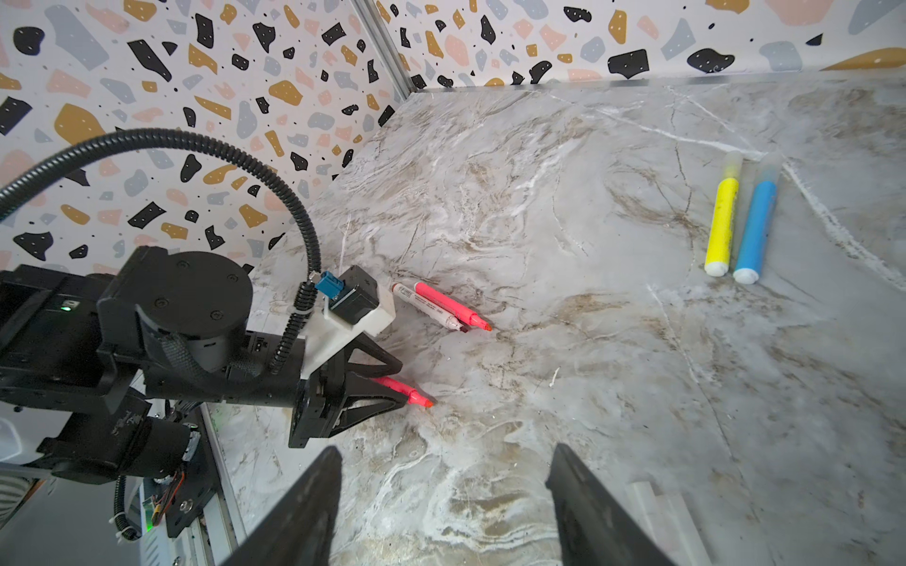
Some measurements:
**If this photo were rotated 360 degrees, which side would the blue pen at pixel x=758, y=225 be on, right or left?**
right

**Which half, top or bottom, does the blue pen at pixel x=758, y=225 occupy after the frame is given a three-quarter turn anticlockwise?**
bottom

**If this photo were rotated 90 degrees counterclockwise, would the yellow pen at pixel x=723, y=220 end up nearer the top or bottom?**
top

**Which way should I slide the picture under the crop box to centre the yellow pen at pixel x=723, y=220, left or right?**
left

